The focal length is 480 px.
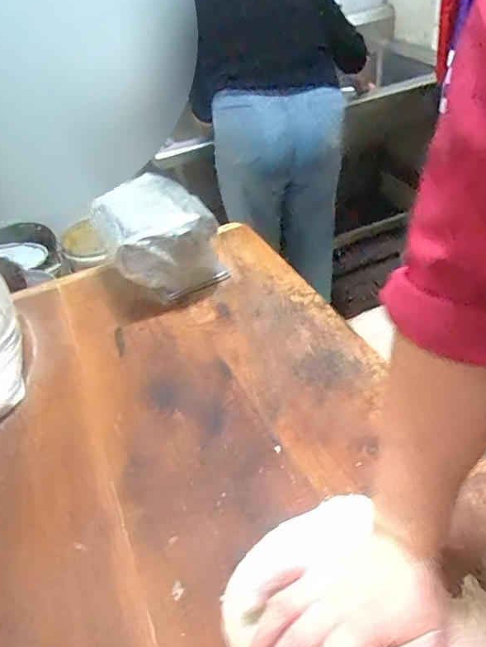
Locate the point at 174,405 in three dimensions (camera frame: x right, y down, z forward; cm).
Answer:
(-9.5, 11.5, 66.7)

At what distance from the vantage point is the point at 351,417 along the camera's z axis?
626mm

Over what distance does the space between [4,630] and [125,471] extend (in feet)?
0.643

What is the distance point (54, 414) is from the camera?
0.680m

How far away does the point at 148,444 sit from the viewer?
2.066 ft

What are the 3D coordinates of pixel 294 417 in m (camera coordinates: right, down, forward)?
(0.070, 0.126, 0.640)

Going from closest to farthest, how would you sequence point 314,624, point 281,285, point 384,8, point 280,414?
point 314,624
point 280,414
point 281,285
point 384,8

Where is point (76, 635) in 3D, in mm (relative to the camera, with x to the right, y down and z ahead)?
(-165, 310, 474)

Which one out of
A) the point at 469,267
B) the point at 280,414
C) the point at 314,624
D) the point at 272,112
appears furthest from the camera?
the point at 272,112

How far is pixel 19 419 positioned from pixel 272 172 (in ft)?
3.121

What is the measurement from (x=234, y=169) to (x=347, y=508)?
1053 millimetres

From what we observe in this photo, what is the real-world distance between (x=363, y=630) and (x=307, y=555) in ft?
0.227

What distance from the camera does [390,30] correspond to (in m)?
2.047

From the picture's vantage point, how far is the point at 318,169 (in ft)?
4.546

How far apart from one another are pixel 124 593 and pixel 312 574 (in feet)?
0.757

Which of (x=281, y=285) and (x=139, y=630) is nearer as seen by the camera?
(x=139, y=630)

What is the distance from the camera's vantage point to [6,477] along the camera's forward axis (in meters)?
0.610

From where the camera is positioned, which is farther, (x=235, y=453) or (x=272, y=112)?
(x=272, y=112)

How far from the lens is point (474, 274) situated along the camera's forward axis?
0.293m

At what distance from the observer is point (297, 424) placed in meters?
0.630

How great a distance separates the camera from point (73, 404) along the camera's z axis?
68.8cm

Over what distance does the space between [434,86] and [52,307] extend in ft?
5.170

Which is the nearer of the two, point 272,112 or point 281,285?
point 281,285
